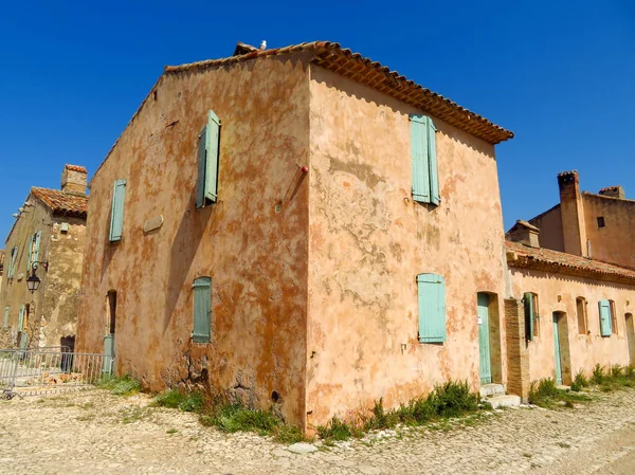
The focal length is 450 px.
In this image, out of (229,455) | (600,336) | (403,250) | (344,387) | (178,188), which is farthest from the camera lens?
(600,336)

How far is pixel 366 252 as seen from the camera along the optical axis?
7730 millimetres

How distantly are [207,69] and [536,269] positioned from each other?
31.2 ft

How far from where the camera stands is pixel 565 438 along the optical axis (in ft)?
24.2

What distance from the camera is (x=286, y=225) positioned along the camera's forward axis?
735cm

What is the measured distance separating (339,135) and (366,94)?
3.82 ft

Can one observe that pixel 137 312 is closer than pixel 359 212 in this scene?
No

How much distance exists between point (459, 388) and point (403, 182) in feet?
13.6

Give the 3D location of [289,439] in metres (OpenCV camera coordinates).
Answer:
(-0.40, 2.89, 6.39)

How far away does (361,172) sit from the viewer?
7906mm

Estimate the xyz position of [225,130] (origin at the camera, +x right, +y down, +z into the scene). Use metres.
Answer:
(-1.81, -2.11, 8.84)

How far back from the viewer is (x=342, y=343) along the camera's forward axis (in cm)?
711

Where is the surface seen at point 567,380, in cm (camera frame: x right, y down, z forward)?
(687, 392, 1229)

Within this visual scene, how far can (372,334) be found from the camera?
752cm

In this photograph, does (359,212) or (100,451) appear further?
(359,212)

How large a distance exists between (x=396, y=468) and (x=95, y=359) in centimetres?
929

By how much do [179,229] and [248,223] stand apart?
94.6 inches

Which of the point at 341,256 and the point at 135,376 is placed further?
the point at 135,376

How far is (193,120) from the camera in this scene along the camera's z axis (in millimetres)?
9891

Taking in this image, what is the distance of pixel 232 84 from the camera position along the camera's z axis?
8.93m

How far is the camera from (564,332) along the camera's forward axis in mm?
12523

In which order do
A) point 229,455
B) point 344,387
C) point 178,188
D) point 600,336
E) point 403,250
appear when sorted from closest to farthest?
point 229,455 < point 344,387 < point 403,250 < point 178,188 < point 600,336

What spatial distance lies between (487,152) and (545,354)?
17.9ft
